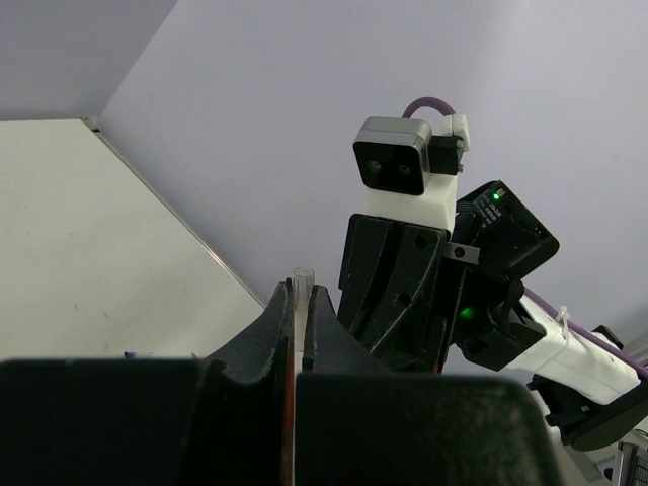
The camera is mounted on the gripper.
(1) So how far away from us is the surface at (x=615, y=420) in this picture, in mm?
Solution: Approximately 430 mm
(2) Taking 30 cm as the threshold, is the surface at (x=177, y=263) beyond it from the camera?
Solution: Yes
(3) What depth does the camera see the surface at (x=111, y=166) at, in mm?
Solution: Approximately 707 mm
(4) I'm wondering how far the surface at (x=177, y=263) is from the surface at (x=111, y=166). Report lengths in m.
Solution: Approximately 0.220 m
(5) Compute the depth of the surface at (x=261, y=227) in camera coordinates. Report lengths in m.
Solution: Approximately 0.790 m
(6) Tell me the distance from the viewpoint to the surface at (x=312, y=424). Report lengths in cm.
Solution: Approximately 3.3 cm
